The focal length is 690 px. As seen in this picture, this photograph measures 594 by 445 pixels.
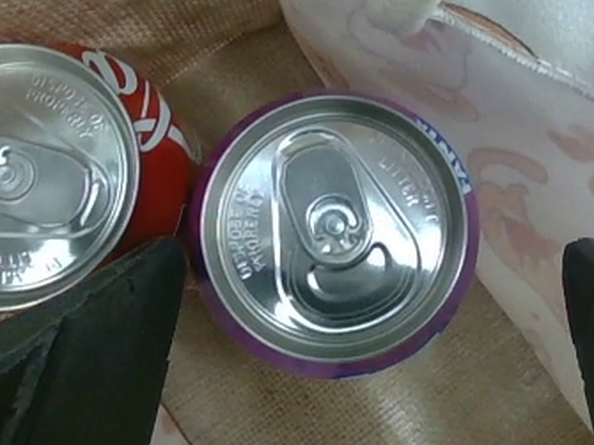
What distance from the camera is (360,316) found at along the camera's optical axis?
5.60 inches

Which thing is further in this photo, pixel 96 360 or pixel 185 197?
pixel 185 197

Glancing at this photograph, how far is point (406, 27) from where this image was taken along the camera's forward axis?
0.415 feet

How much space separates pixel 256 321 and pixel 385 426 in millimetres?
125

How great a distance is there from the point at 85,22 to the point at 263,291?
0.268 ft

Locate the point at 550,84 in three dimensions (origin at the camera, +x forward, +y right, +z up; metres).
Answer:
(0.138, 0.053, 0.029)

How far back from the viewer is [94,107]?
0.14m

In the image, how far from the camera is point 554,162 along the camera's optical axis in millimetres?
172

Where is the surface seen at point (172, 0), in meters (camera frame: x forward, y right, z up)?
(0.183, -0.033, 0.059)

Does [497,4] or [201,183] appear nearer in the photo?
[497,4]

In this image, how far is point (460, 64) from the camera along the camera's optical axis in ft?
0.49

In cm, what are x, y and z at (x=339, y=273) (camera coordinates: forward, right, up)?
(14.2, 0.9, -1.0)

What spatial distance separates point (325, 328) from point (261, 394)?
11.8 cm

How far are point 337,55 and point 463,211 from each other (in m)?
0.06

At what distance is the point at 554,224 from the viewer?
0.19 m

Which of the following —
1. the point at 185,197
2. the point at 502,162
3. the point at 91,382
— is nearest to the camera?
the point at 91,382

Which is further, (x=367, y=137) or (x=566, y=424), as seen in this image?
(x=566, y=424)

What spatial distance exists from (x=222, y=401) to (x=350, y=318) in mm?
124

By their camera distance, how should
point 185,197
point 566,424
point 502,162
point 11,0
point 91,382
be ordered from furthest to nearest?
1. point 566,424
2. point 502,162
3. point 185,197
4. point 11,0
5. point 91,382

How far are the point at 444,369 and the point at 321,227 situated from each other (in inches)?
5.06

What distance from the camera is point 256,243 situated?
0.14 metres

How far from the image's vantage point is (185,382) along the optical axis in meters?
0.25

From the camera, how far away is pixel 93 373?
110mm
